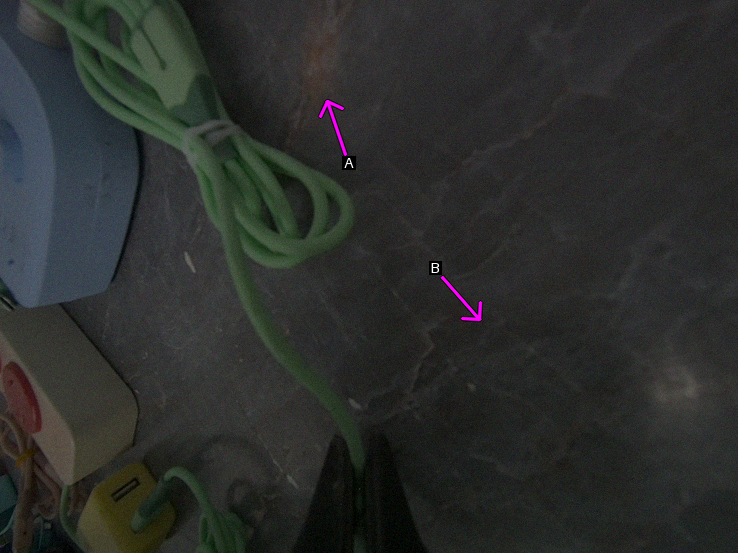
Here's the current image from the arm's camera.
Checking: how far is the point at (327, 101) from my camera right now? About 8.3 centimeters
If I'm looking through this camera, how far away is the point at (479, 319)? About 7.7 centimeters
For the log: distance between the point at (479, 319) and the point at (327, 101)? About 6.6 centimeters
